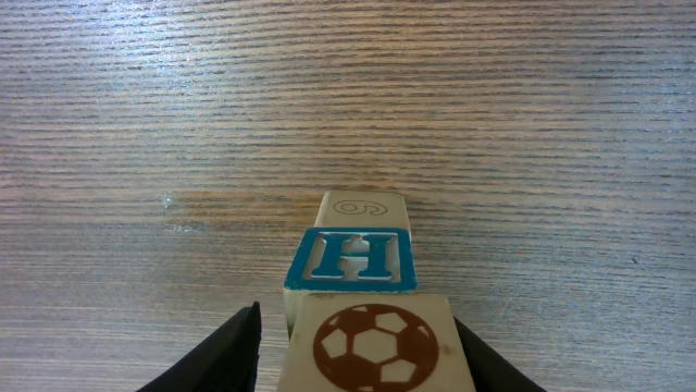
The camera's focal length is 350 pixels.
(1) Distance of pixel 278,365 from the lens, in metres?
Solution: approximately 0.168 m
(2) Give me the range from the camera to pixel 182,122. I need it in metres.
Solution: approximately 0.128 m
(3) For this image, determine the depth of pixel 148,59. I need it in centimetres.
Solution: approximately 12.1 cm
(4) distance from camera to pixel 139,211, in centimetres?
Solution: approximately 14.4 cm
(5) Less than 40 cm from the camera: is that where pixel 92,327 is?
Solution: yes
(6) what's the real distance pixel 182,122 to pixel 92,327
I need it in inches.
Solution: approximately 4.6 in
